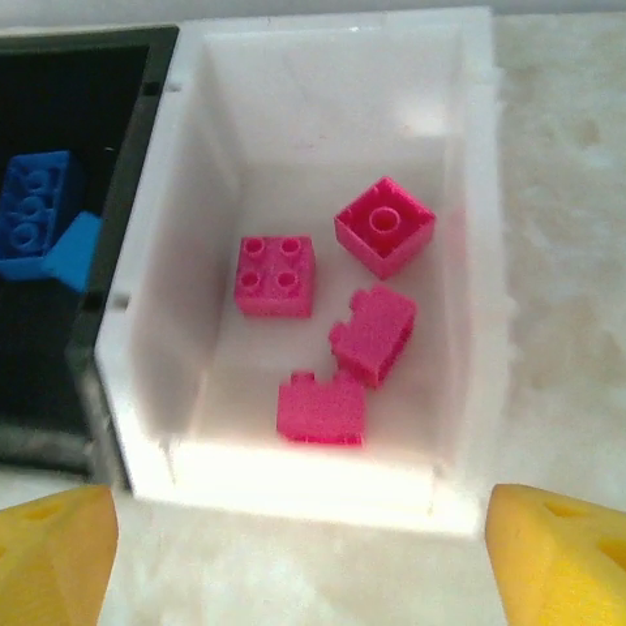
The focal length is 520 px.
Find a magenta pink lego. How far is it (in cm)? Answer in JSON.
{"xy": [367, 344], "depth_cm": 19.2}
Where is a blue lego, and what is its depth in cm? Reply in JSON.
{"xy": [42, 192], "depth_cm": 25.7}
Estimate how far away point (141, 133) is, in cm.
18.9
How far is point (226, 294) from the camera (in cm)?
24.3
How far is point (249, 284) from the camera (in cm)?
22.3
